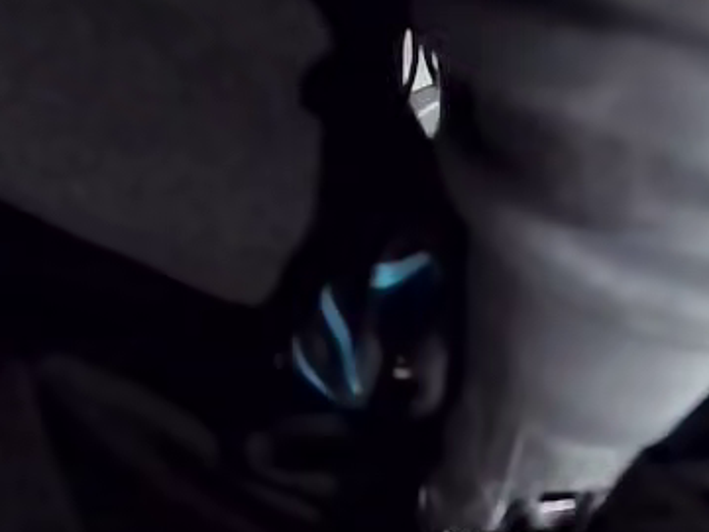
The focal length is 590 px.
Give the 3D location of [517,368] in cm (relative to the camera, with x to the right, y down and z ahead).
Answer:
(2.2, 1.4, 7.8)

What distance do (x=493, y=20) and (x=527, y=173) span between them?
0.053 feet

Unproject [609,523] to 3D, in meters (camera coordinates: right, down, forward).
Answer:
(0.043, 0.044, 0.093)

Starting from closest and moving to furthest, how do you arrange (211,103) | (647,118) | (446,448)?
(647,118) < (446,448) < (211,103)

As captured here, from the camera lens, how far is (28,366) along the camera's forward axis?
0.404ft

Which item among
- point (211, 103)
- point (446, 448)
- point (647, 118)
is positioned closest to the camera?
point (647, 118)

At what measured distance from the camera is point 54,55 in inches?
4.36

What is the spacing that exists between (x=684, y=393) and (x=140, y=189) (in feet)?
0.318

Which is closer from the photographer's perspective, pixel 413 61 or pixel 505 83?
pixel 505 83

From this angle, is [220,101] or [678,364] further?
[220,101]

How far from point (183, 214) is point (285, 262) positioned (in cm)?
2.0

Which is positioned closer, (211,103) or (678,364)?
(678,364)

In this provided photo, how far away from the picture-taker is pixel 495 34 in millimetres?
64

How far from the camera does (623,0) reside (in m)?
0.056

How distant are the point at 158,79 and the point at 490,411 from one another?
8.3 cm

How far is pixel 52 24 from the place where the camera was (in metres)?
0.111

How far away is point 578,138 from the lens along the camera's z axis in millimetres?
62

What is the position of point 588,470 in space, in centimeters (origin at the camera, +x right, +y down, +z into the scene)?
(3.5, 3.1, 8.3)

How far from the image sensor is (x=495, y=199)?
0.070 meters

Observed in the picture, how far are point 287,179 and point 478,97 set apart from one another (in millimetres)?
61

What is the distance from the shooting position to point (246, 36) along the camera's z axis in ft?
0.390

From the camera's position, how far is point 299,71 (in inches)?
4.79
